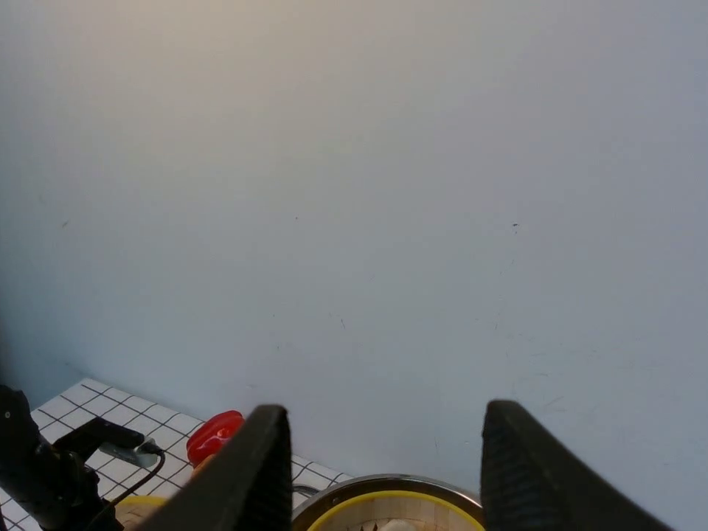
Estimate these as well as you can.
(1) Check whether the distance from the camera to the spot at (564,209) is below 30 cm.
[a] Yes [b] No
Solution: [b]
